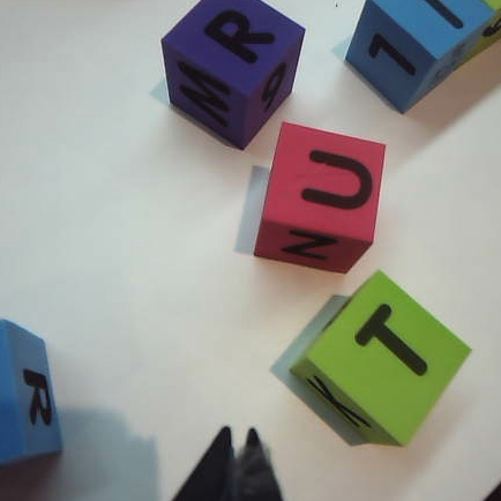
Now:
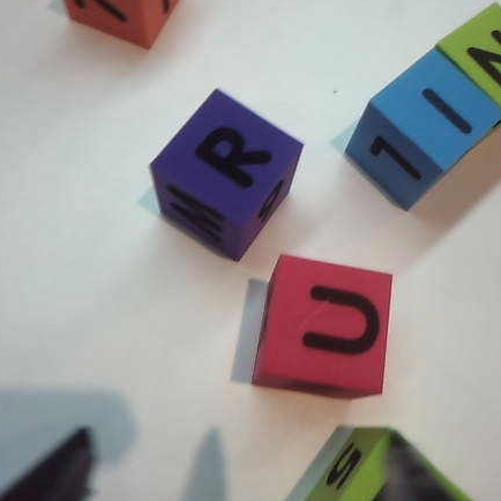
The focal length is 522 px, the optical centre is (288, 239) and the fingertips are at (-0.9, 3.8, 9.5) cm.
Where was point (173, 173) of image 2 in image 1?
[183, 46]
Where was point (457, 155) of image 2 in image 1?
[449, 47]
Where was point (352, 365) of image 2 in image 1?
[347, 217]
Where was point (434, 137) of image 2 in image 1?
[428, 31]
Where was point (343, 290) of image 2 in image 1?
[340, 155]
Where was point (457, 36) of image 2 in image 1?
out of view
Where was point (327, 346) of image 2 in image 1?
[324, 202]
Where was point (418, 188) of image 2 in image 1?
[412, 86]
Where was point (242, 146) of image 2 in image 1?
[247, 27]
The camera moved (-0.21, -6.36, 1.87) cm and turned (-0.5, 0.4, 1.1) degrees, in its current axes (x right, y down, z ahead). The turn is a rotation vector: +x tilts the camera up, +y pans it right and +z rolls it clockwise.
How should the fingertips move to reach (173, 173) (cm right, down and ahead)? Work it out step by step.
Same point in image 1: (183, 46)
Lens distortion: small
With the camera's turn undone = (183, 46) rotated by (0.5, -0.4, -1.1) degrees = (175, 43)
Shift in y = 43 - 173 = -130 px
Pixels from centre = 43 - 239 = -196 px
Depth = (focal length * move down - pixels from centre * move ahead) / shift = (522 * (-6.36) - (-196) * 1.87) / (-130) = (-3319.92 - (-366.52)) / (-130) = -2953.4 / (-130) = 22.7 cm
Right of the camera = (x - centre x) * depth / focal length = (173 - 288) * 22.7 / 522 = -5.0 cm
Down from the camera = (y - centre y) * depth / focal length = (173 - 239) * 22.7 / 522 = -2.9 cm
From the fingertips = (right, down, depth) - fingertips = (-5.0, -2.9, 22.7) - (-0.9, 3.8, 9.5) = (-4.1, -6.7, 13.2) cm
Is that point where the fingertips would close? no
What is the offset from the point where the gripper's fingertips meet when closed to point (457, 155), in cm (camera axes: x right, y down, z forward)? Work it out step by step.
Same point in image 1: (449, 47)
Lens distortion: small
With the camera's turn undone = (449, 47) rotated by (0.5, -0.4, -1.1) degrees = (442, 39)
Shift in y = 39 - 155 = -116 px
Pixels from centre = 39 - 239 = -200 px
Depth = (focal length * move down - pixels from centre * move ahead) / shift = (522 * (-6.36) - (-200) * 1.87) / (-116) = (-3319.92 - (-374)) / (-116) = -2945.92 / (-116) = 25.4 cm
Right of the camera = (x - centre x) * depth / focal length = (457 - 288) * 25.4 / 522 = 8.2 cm
Down from the camera = (y - centre y) * depth / focal length = (155 - 239) * 25.4 / 522 = -4.1 cm
From the fingertips = (right, down, depth) - fingertips = (8.2, -4.1, 25.4) - (-0.9, 3.8, 9.5) = (9.1, -7.9, 15.9) cm
Is that point where the fingertips would close? no
